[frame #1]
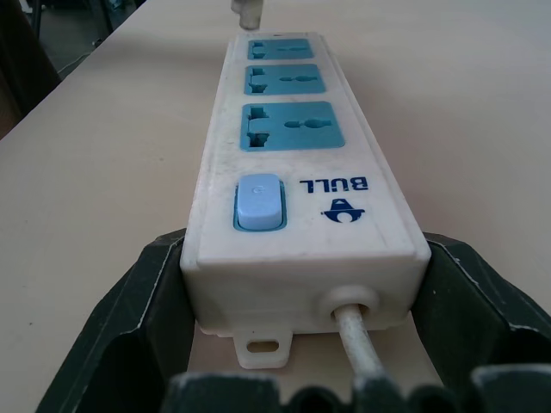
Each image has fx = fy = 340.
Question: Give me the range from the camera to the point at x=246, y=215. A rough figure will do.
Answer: 77 mm

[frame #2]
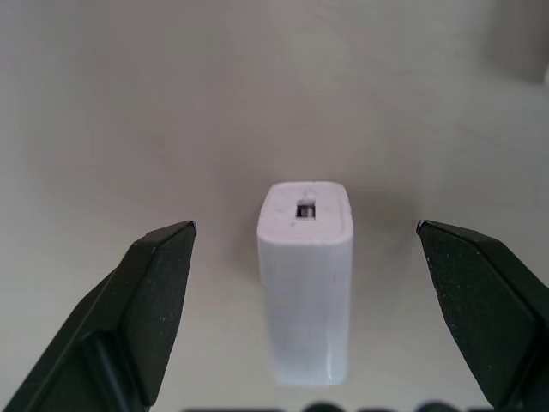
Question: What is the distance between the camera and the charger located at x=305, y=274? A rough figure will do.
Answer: 80 mm

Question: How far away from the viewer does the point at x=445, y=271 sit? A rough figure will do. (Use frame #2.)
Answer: 88 mm

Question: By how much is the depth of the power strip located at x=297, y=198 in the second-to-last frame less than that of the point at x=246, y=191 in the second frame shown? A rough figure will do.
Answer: 22 mm

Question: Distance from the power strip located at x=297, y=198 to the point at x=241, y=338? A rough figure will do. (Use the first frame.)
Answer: 39 mm

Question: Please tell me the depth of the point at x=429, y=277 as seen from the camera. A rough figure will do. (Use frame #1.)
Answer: 76 mm

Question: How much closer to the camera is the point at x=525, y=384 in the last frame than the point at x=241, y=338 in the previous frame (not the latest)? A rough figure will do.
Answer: 26 mm

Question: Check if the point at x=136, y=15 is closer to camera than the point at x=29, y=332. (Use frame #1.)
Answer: no

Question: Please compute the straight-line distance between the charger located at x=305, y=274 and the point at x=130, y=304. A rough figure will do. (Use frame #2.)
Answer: 38 mm

